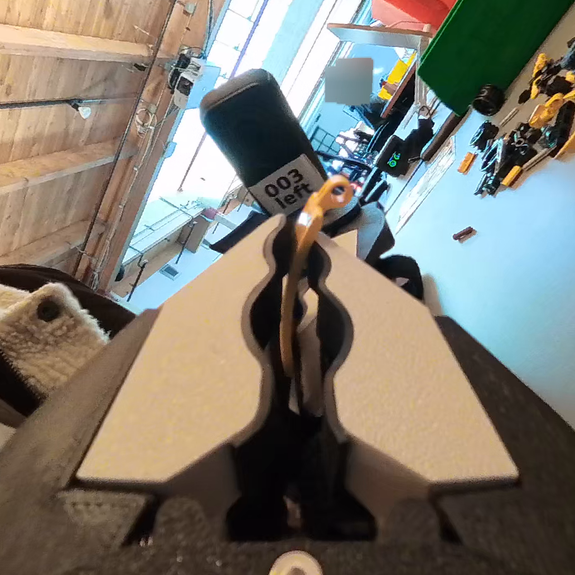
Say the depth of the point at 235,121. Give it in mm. 233 millimetres.
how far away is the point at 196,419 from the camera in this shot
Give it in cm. 7.4 centimetres.
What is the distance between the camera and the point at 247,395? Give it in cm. 7.8 centimetres.
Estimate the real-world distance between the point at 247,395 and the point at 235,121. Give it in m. 0.188 metres.
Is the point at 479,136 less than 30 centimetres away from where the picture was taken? Nope.
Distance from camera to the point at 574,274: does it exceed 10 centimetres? Yep.
